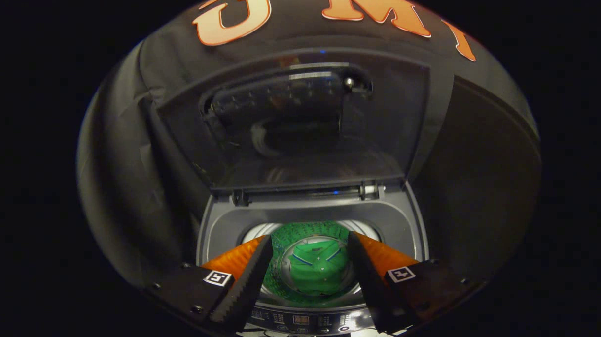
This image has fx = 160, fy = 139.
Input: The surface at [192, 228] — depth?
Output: Around 63.2 centimeters.
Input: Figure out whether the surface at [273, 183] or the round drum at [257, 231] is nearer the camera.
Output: The surface at [273, 183].
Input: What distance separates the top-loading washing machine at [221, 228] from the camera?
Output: Around 24.6 centimeters.
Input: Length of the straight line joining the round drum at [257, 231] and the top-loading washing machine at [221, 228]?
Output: Around 8.8 centimeters.
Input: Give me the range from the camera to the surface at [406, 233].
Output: Around 17.8 centimeters.
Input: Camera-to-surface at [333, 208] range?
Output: Around 25.3 centimeters.
